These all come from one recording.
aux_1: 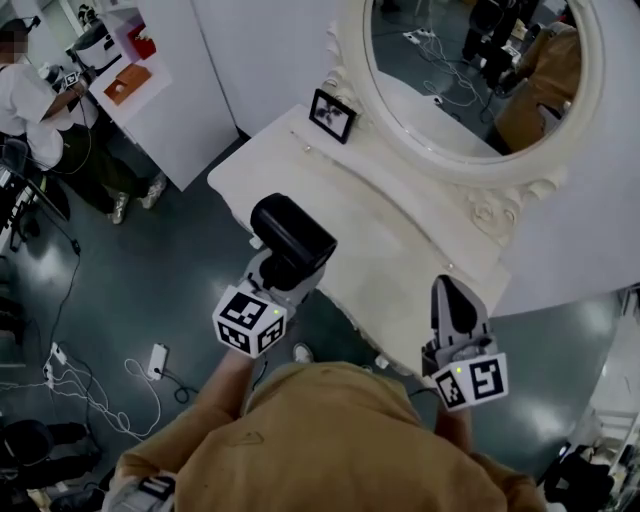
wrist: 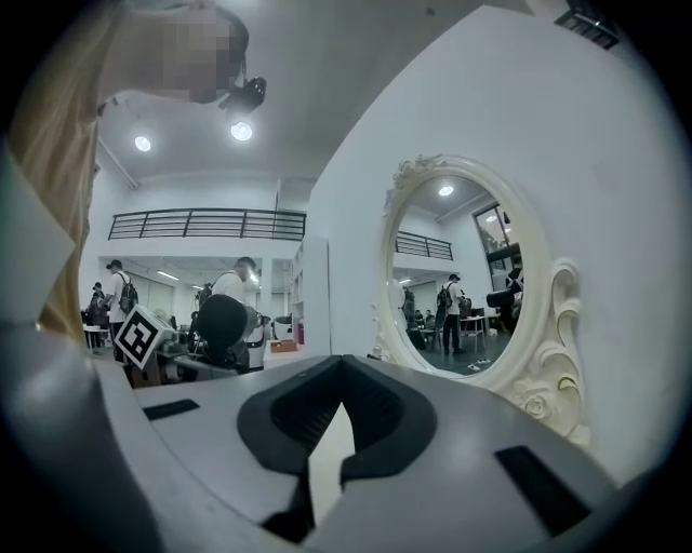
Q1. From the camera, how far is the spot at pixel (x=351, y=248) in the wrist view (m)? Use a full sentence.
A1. The spot at pixel (x=351, y=248) in the wrist view lies at roughly 1.10 meters from the camera.

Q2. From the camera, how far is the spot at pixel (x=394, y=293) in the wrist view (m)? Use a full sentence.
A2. The scene depth at the spot at pixel (x=394, y=293) in the wrist view is 0.63 meters.

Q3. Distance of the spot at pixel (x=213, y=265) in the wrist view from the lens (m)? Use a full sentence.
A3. The estimated depth of the spot at pixel (x=213, y=265) in the wrist view from the camera is 3.59 meters.

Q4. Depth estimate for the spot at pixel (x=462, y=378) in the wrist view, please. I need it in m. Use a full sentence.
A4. The spot at pixel (x=462, y=378) in the wrist view has a depth from the camera of 0.31 meters.

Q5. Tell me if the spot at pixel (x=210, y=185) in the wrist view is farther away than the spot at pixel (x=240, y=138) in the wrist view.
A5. Yep

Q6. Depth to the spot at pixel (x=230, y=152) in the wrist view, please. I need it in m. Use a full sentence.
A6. Looking through the camera, the spot at pixel (x=230, y=152) in the wrist view is about 3.28 meters away.

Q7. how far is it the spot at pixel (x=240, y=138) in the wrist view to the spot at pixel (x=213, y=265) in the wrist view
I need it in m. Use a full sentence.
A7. The Euclidean distance from the spot at pixel (x=240, y=138) in the wrist view to the spot at pixel (x=213, y=265) in the wrist view measures 3.36 meters.

